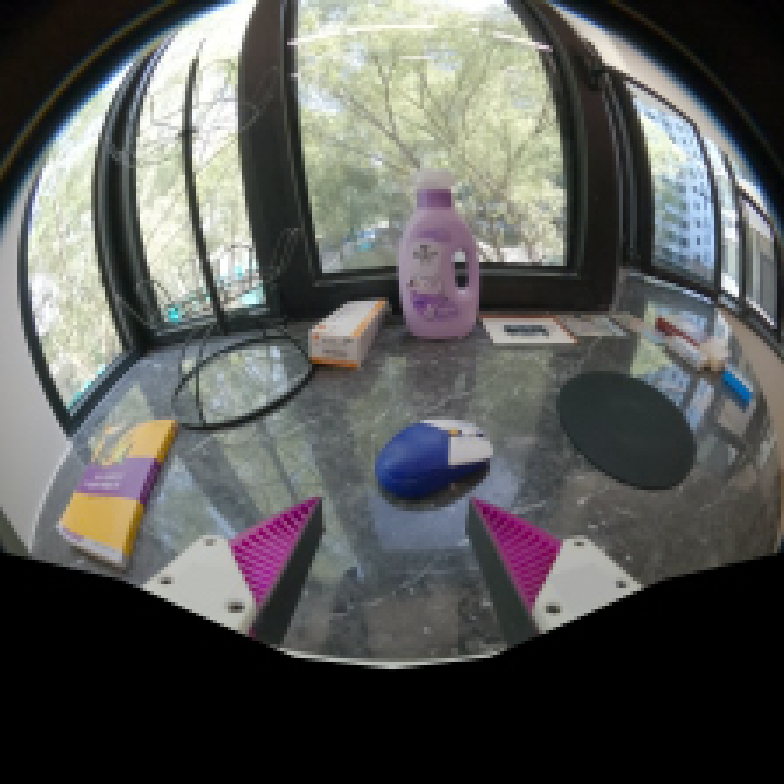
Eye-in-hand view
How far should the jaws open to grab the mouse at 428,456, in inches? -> Around 2.2 inches.
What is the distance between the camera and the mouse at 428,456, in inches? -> Around 9.5 inches.
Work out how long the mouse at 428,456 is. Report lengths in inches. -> Around 3.7 inches.
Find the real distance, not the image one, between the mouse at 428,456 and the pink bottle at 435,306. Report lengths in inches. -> Around 11.1 inches.
